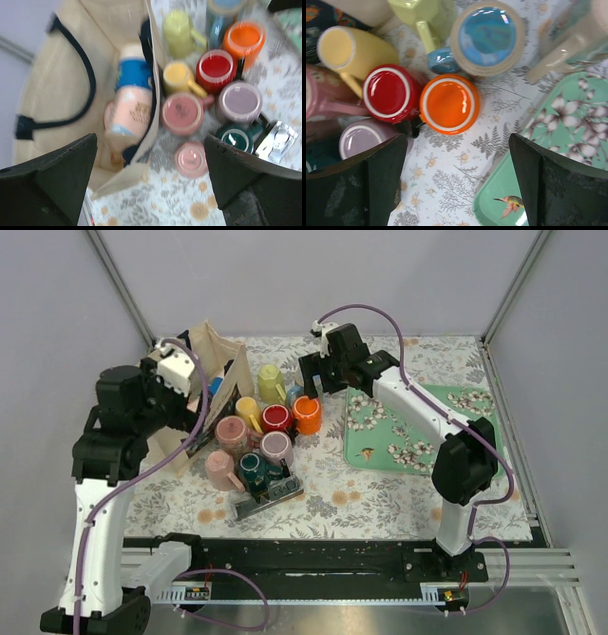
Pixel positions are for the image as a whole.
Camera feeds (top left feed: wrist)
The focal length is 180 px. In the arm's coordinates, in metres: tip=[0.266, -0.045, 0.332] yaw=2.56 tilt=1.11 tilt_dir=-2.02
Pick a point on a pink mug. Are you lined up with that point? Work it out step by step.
Pink mug: at (182, 113)
Where the gripper would land if it went straight down: (179, 149)
Offset right in the image: about 0.009 m
Offset up in the image: about 0.070 m
Image right, in the arm's axes = (cos(yaw), sin(yaw)) = (cos(2.56), sin(2.56)) = (-0.836, 0.549)
Image up, in the arm's axes = (-sin(yaw), cos(yaw)) = (-0.549, -0.836)
Move = offset right * image right + offset up * image up = 0.009 * (-0.836, 0.549) + 0.070 * (-0.549, -0.836) = (-0.046, -0.054) m
Target = tip + move = (0.266, -0.045) + (-0.046, -0.054) = (0.220, -0.099) m
Length of the move = sqrt((-0.046)^2 + (-0.054)^2) = 0.071 m
Lined up (within 0.02 m)? 0.071 >= 0.02, so no
